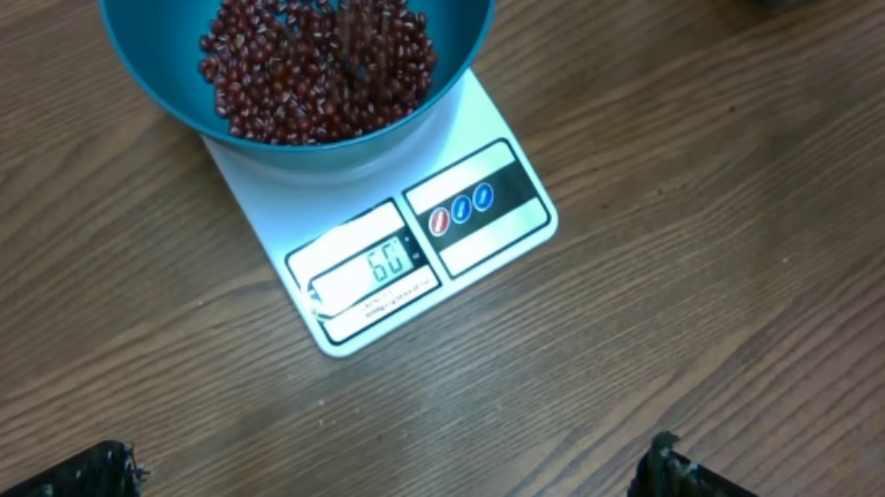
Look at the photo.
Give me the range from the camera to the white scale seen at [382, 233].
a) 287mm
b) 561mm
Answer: a
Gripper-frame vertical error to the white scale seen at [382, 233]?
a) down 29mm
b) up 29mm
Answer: a
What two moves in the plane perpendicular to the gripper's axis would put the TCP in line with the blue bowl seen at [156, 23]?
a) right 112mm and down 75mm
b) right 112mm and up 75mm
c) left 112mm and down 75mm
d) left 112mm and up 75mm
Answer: d
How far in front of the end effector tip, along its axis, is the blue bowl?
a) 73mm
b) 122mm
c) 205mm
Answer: c
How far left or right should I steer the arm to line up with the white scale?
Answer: left 6mm
